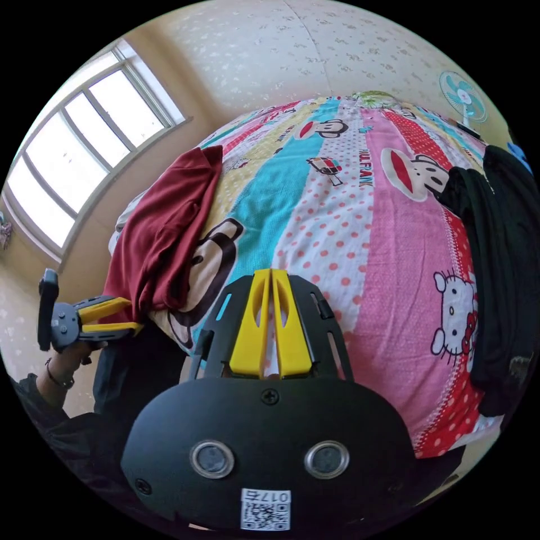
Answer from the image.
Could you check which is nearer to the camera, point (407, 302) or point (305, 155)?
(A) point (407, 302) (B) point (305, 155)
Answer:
A
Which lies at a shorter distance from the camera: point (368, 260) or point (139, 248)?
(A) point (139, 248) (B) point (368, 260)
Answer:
B
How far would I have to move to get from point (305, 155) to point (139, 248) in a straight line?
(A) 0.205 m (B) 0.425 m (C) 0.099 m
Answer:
B
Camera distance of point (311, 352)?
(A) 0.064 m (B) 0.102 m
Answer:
A
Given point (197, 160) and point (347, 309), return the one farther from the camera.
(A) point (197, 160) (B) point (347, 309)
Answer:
A
